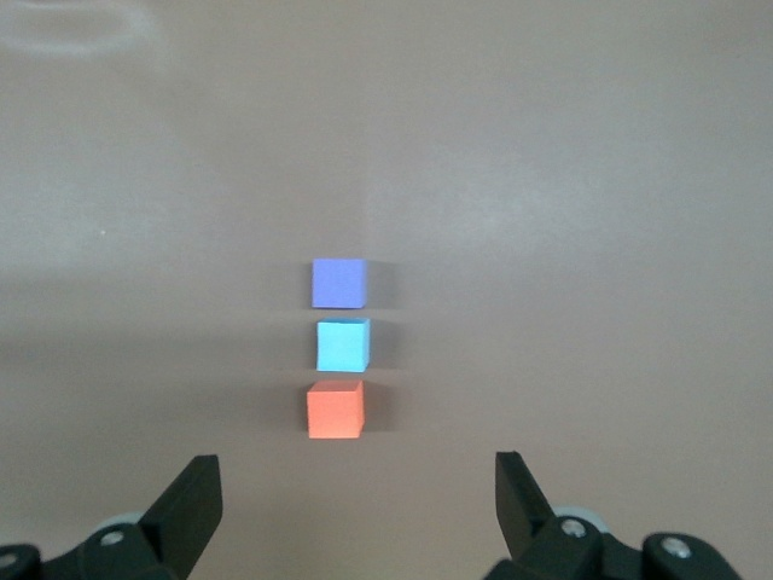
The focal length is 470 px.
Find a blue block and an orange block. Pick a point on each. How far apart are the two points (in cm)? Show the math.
Blue block: pixel (342, 337), depth ≈ 58.5 cm
Orange block: pixel (333, 401), depth ≈ 58.9 cm
Offset across the image ≈ 8.2 cm
Depth offset = 58.9 - 58.5 = 0.4 cm
Distance = √(offset across the image² + depth offset²) = √(8.2² + 0.4²) = 8.2 cm
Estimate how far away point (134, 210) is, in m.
0.65
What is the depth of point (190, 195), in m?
0.65
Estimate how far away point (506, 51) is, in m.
0.60
